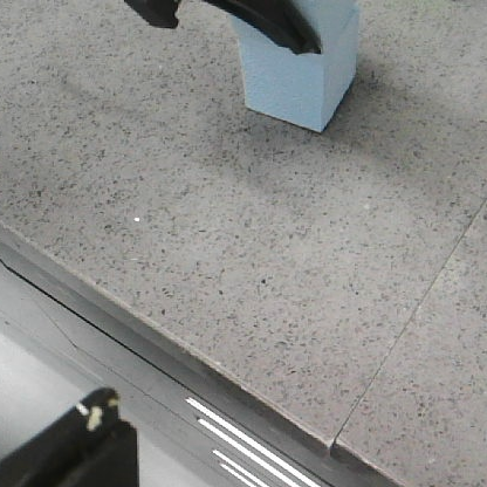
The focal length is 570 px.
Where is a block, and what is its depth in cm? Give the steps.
Location: (295, 88)
Opposite edges: (242, 66), (355, 66)
Size in pixels = 355 - 242 = 113 px
Actual size ≈ 7.9 cm
Distance = focal length * actual size / size in pixels = 570 * 7.9 / 113 = 39.8 cm
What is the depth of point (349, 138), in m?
0.40
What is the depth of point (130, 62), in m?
0.43
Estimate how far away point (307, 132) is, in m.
0.40
